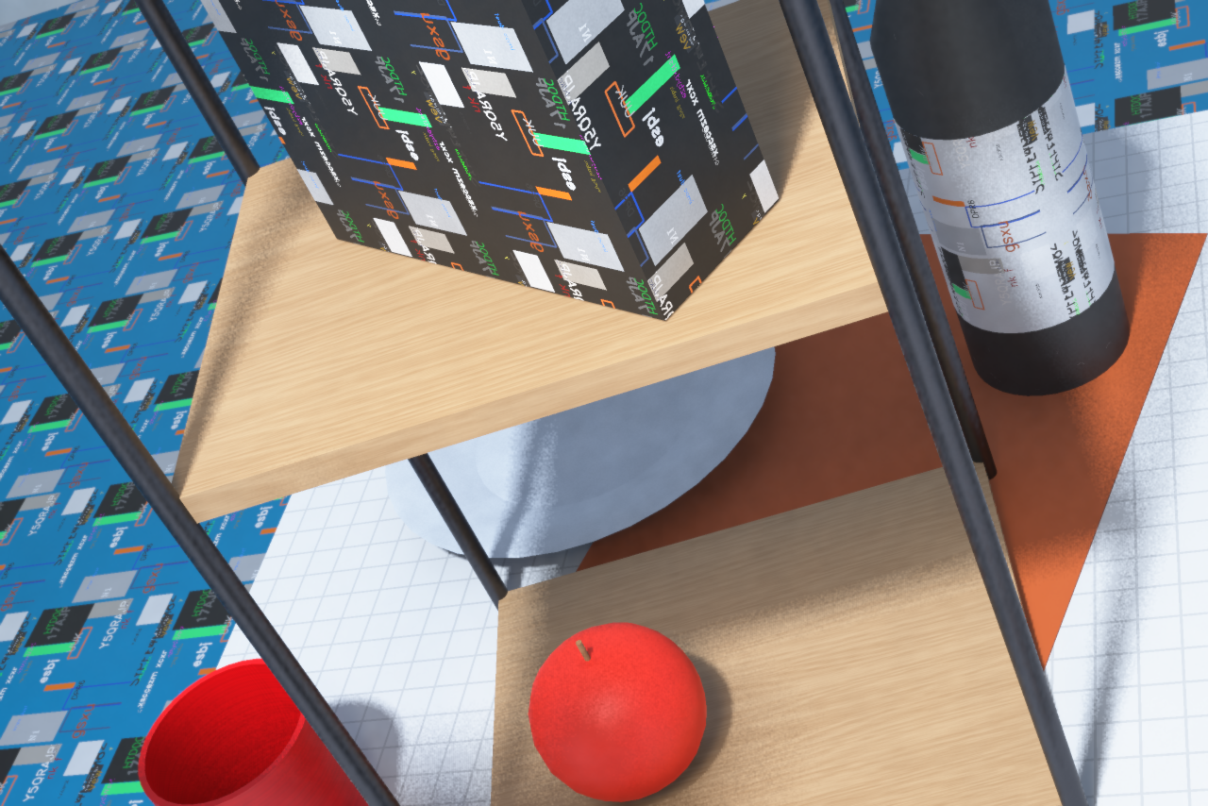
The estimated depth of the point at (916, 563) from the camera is 31 inches.
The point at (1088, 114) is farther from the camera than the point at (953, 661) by 57 inches.
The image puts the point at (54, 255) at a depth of 116 inches.
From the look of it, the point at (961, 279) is 33 inches from the camera.
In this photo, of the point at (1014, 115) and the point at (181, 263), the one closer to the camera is the point at (1014, 115).
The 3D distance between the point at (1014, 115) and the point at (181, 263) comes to 85 inches.
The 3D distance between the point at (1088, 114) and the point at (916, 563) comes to 60 inches.
